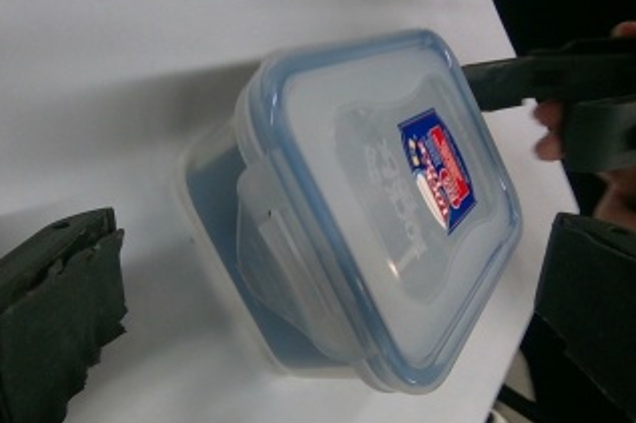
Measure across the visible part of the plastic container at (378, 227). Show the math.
True size ≈ 10.1 cm
Edge pixels: (372, 38), (382, 390)
Apparent size = √((382 − 372)² + (390 − 38)²) = 352 px
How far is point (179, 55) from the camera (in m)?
0.146
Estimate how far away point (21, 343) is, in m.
0.062
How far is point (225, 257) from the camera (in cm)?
12.9
